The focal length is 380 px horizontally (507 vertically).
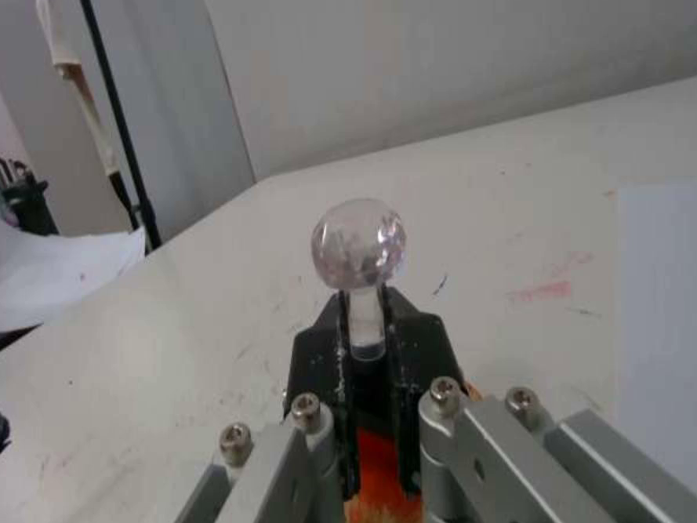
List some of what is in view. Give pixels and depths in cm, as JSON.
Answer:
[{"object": "knob", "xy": [358, 243], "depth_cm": 11.4}]

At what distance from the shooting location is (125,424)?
0.211 meters

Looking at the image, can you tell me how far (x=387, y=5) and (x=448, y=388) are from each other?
0.505 meters

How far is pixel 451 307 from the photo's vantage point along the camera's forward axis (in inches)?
8.72

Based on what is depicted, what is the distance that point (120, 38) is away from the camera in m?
0.851

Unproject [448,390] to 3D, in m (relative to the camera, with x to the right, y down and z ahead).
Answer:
(0.023, 0.022, 0.088)

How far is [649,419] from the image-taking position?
0.441 ft

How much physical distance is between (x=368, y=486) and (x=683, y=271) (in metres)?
0.179

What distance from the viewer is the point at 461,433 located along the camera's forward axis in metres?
0.078

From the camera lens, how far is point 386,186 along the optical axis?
43.3cm

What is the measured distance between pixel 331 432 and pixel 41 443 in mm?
225

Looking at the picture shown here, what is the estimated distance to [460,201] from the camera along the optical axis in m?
0.333

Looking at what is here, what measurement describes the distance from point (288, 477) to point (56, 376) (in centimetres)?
29.5

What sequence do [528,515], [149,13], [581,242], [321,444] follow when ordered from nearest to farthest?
[528,515] → [321,444] → [581,242] → [149,13]

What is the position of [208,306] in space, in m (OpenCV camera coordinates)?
(-0.113, 0.028, 0.307)

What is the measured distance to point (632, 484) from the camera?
63 millimetres

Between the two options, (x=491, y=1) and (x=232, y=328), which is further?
(x=491, y=1)

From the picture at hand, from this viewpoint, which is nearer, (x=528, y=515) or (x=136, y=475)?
(x=528, y=515)
